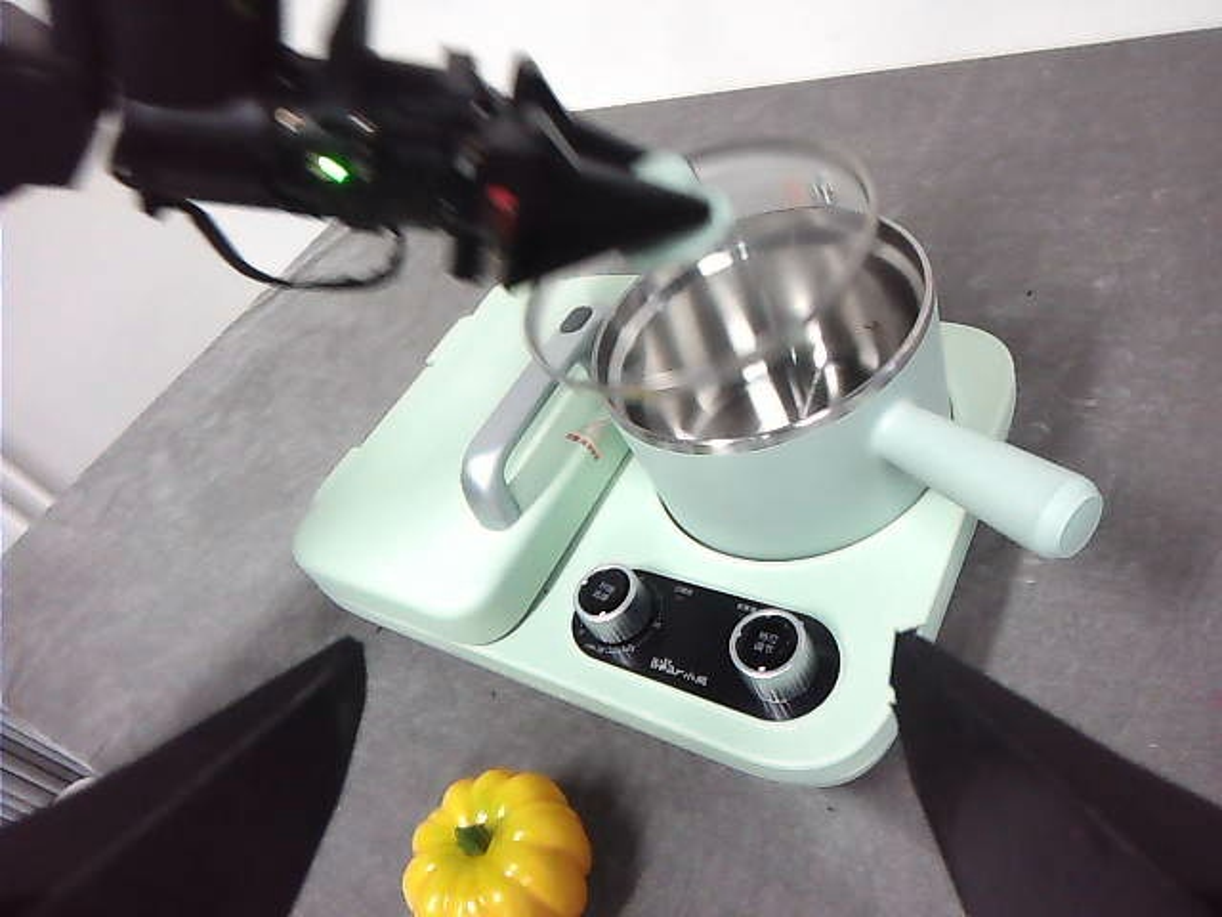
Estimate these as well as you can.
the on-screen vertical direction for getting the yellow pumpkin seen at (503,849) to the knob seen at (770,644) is up
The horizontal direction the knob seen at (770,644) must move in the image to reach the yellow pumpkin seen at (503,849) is left.
